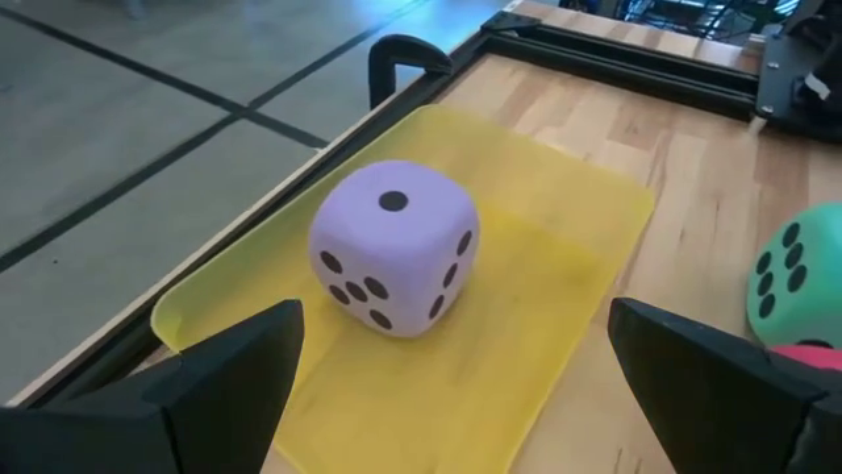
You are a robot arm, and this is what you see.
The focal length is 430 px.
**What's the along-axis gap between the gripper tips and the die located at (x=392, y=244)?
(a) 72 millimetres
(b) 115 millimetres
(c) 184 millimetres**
b

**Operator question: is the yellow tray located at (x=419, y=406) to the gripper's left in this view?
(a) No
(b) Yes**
b

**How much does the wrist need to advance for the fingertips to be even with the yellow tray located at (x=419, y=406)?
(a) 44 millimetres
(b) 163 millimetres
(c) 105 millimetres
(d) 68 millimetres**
c

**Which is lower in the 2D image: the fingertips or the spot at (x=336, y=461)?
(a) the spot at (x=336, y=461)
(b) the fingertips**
a

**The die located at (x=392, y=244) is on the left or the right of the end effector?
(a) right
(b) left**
b

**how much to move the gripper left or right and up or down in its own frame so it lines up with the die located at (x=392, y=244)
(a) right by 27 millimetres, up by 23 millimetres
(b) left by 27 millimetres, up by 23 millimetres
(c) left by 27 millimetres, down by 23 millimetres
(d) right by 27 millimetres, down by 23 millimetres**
c

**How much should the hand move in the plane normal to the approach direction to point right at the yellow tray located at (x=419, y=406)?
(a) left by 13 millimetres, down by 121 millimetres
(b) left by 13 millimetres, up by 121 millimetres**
a

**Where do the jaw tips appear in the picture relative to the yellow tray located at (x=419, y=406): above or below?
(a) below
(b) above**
b

